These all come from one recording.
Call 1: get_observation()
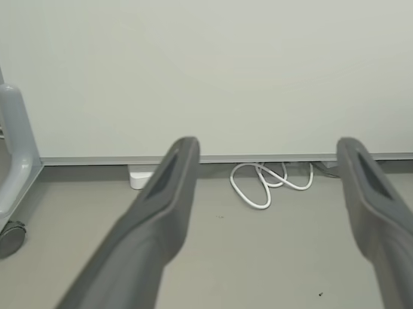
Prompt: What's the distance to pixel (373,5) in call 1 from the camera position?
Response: 0.613 meters

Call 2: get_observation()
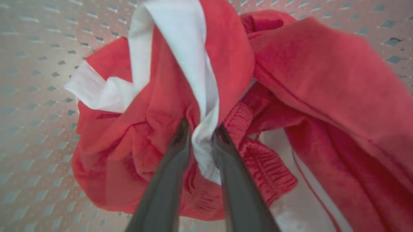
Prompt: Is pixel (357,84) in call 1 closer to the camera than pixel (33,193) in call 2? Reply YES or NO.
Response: NO

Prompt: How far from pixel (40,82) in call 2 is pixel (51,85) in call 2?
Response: 0.008 meters

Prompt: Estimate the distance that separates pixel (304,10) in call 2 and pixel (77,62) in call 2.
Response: 0.182 meters

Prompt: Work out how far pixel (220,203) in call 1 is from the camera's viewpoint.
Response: 0.813 meters

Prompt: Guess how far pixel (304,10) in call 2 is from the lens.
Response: 0.121 meters

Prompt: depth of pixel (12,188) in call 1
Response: 0.759 meters

